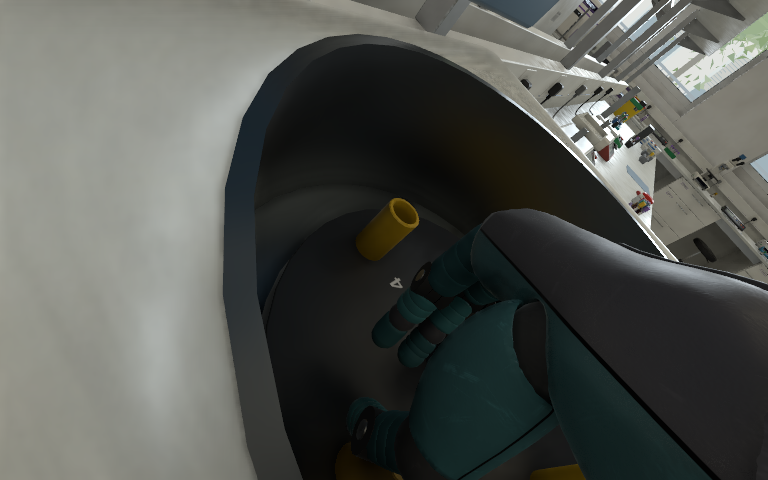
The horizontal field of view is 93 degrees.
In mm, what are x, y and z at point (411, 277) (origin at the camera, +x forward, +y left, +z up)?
(265, -20, -27)

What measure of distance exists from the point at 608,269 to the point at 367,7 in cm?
41.4

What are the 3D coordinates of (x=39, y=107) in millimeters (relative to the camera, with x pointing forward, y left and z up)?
(70, 66, 25)

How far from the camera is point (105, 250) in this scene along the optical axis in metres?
0.063

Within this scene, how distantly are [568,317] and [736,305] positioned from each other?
2.3cm

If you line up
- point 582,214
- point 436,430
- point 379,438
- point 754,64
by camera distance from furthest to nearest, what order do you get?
point 754,64 > point 582,214 > point 379,438 > point 436,430

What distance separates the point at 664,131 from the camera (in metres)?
4.523

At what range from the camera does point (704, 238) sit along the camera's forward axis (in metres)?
4.589

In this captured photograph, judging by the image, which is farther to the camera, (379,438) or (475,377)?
(379,438)

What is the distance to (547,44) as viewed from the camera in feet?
4.462

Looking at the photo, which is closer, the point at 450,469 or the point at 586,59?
the point at 450,469

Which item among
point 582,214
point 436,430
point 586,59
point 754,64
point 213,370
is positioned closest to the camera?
point 213,370

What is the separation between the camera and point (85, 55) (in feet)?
0.268

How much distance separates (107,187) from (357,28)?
153mm

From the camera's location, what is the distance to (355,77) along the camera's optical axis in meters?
0.197

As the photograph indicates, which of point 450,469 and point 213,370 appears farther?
point 450,469

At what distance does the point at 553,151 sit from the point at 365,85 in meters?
0.176

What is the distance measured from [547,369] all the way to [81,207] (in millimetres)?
91

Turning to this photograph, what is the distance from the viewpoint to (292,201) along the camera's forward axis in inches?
10.45

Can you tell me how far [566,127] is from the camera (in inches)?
52.66

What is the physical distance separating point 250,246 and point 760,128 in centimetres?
593.6

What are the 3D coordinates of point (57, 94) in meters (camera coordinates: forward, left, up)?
(0.073, 0.066, 0.029)

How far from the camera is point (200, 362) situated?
62mm
